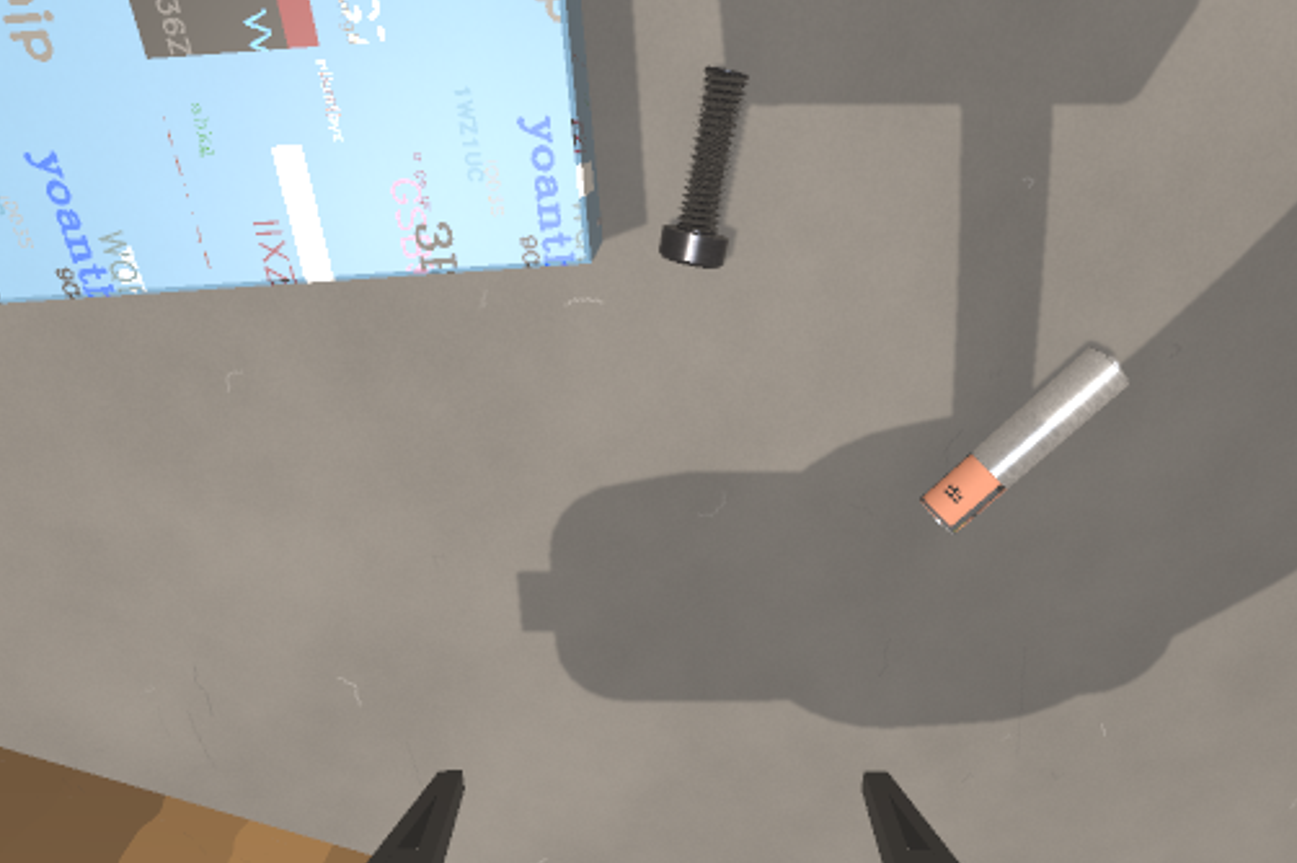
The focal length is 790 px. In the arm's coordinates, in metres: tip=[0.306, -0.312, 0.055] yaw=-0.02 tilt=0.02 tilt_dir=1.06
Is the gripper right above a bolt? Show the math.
Bolt: at (706, 176)
Spot straight below the gripper: (660, 623)
Gap right in the picture ≈ 0.008 m
Gap up in the picture ≈ 0.097 m
Picture right, in the arm's axes = (cos(yaw), sin(yaw)) = (cos(-0.02), sin(-0.02)) = (1.000, -0.020)
Picture up, in the arm's axes = (-sin(yaw), cos(yaw)) = (0.020, 1.000)
Move = gap right * picture right + gap up * picture up = 0.008 * (1.000, -0.020) + 0.097 * (0.020, 1.000) = (0.010, 0.097) m
Target = tip + move = (0.306, -0.312) + (0.010, 0.097) = (0.316, -0.215) m
Distance to move = sqrt(0.010^2 + 0.097^2) = 0.098 m
Lined up (within 0.02 m)? 0.098 >= 0.02, so no
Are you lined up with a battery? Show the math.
Battery: at (1027, 437)
Spot straight below the gripper: (660, 623)
Gap right in the picture ≈ 0.073 m
Gap up in the picture ≈ 0.049 m
Picture right, in the arm's axes = (cos(yaw), sin(yaw)) = (cos(-0.02), sin(-0.02)) = (1.000, -0.020)
Picture up, in the arm's axes = (-sin(yaw), cos(yaw)) = (0.020, 1.000)
Move = gap right * picture right + gap up * picture up = 0.073 * (1.000, -0.020) + 0.049 * (0.020, 1.000) = (0.074, 0.048) m
Target = tip + move = (0.306, -0.312) + (0.074, 0.048) = (0.380, -0.264) m
Distance to move = sqrt(0.074^2 + 0.048^2) = 0.088 m
Lined up (within 0.02 m)? 0.088 >= 0.02, so no
